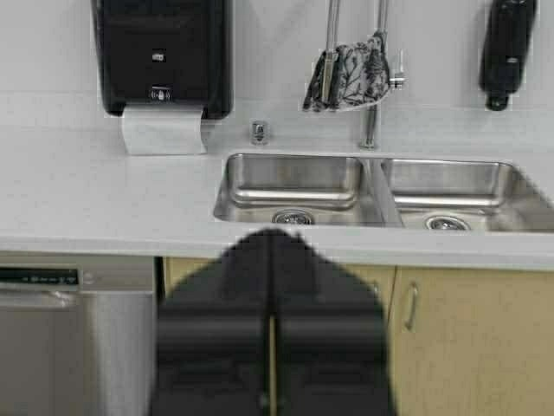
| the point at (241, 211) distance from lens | 1416 mm |
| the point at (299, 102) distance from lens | 1460 mm |
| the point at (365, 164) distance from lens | 1395 mm |
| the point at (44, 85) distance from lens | 1465 mm |
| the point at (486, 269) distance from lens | 1053 mm |
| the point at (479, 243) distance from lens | 1051 mm |
